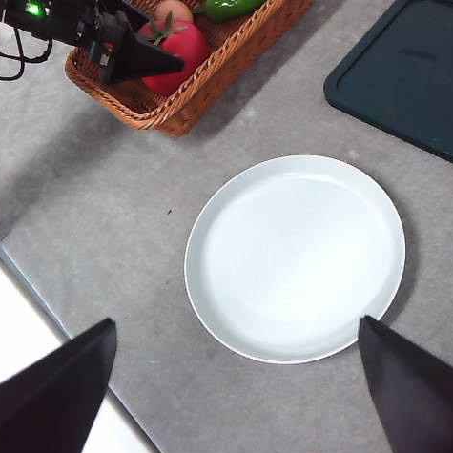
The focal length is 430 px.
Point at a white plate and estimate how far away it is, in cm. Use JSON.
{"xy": [297, 258], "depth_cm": 36.7}
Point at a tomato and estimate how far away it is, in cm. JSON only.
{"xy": [175, 43], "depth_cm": 43.7}
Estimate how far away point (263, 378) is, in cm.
33.7
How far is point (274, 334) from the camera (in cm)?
34.5
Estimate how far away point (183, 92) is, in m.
0.416
